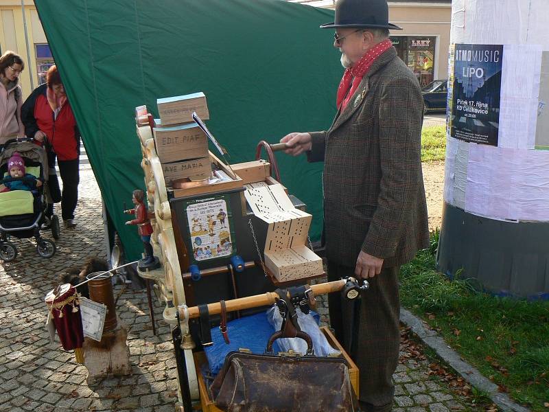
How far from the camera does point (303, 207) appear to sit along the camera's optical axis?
9.86ft

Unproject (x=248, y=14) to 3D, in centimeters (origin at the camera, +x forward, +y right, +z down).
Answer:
(517, -25, -179)

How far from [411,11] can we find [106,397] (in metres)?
25.9

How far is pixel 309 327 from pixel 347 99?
1190 mm

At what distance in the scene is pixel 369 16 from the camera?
263 cm

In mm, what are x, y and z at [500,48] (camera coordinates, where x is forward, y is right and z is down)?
(4184, 1712, -1193)

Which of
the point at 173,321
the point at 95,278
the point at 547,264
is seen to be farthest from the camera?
the point at 547,264

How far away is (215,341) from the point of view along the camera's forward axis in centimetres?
249

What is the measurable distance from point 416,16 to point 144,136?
2594 centimetres

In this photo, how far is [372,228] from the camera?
8.68 ft

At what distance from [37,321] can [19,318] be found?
19cm

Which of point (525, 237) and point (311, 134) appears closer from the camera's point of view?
point (311, 134)

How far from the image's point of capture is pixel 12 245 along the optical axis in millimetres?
6129

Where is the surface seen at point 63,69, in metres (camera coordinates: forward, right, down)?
(4.61, -1.76, -1.14)

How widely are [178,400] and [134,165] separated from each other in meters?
2.53

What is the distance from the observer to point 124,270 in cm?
528

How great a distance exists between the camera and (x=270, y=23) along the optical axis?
5.29 metres

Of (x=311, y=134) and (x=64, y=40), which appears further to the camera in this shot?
(x=64, y=40)

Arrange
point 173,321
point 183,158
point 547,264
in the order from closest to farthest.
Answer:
point 173,321, point 183,158, point 547,264

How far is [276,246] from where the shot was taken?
2693 mm

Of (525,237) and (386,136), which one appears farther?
(525,237)

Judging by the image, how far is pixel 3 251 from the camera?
6.09m

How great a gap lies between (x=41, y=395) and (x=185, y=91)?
2.83 m
